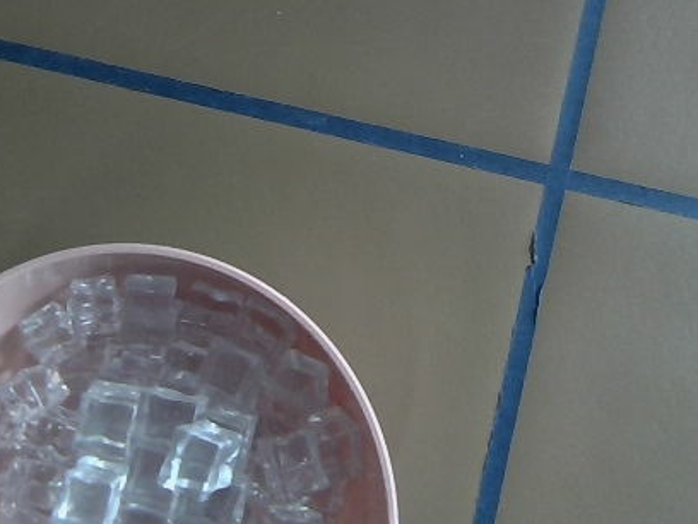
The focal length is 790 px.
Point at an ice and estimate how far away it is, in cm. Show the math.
Location: (91, 492)
Edges: (62, 489), (118, 505)
Size in pixels = √((118 - 62)² + (505 - 489)²) = 58 px
Physical size ≈ 2.5 cm
Depth = focal length × physical size / size in pixels = 790 × 2.5 / 58 = 34.1 cm
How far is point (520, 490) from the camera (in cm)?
37.3
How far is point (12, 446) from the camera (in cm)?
33.8
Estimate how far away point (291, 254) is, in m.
0.39
